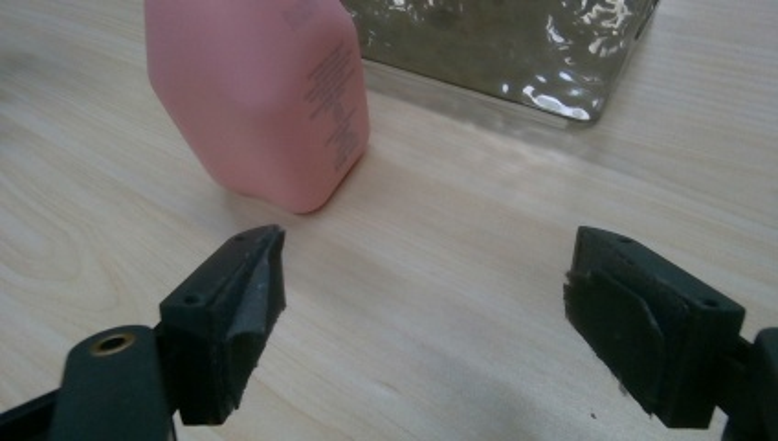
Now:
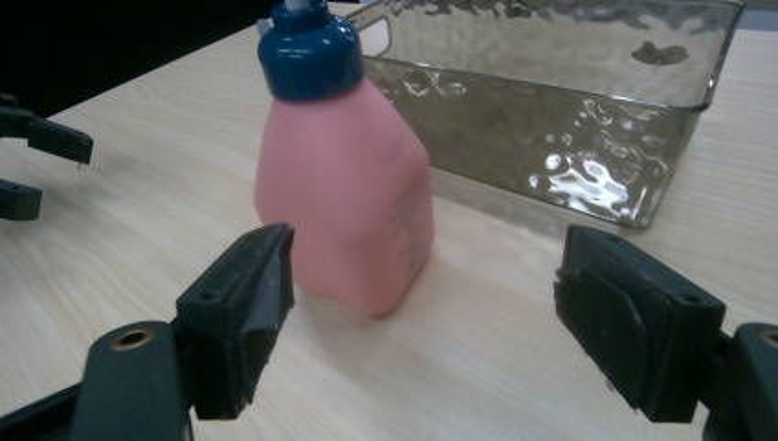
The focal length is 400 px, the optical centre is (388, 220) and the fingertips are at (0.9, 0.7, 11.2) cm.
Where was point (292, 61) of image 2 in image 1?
out of view
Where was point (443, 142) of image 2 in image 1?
[383, 32]
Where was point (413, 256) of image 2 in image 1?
[342, 146]
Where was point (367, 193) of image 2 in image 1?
[273, 58]
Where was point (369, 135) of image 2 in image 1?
out of view
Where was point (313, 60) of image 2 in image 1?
out of view
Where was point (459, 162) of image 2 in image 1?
[402, 56]
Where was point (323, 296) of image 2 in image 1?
[250, 197]
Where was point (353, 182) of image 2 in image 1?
[254, 43]
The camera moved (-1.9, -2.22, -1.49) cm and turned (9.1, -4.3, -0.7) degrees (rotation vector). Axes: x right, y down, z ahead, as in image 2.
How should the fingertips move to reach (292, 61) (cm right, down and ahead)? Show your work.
In image 1: out of view, so can't triangulate
Depth by eye ≈ 13.5 cm
Right of the camera = (x - centre x) * depth / focal length = (292 - 388) * 13.5 / 400 = -3.2 cm
Down from the camera = (y - centre y) * depth / focal length = (61 - 220) * 13.5 / 400 = -5.4 cm
Offset = (right, down, depth) - fingertips = (-3.2, -5.4, 13.5) - (0.9, 0.7, 11.2) = (-4.1, -6.1, 2.3) cm
If I closed now, would that point be between the fingertips? no
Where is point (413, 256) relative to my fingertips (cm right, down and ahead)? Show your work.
In image 1: (342, 146)
Lens distortion: small
Corrected for the turn = (342, 146) rotated by (-9.1, 4.3, 0.7) degrees = (373, 210)
Disparity in y = 210 - 256 = -46 px
Pixels from centre = 210 - 220 = -10 px
Depth = (focal length * move down - pixels from centre * move ahead) / disparity = (400 * (-2.22) - (-10) * (-1.49)) / (-46) = (-888 - 14.9) / (-46) = -902.9 / (-46) = 19.6 cm
Right of the camera = (x - centre x) * depth / focal length = (413 - 388) * 19.6 / 400 = 1.2 cm
Down from the camera = (y - centre y) * depth / focal length = (256 - 220) * 19.6 / 400 = 1.8 cm
Offset = (right, down, depth) - fingertips = (1.2, 1.8, 19.6) - (0.9, 0.7, 11.2) = (0.3, 1.1, 8.4) cm
If I closed now, would that point be between the fingertips? no
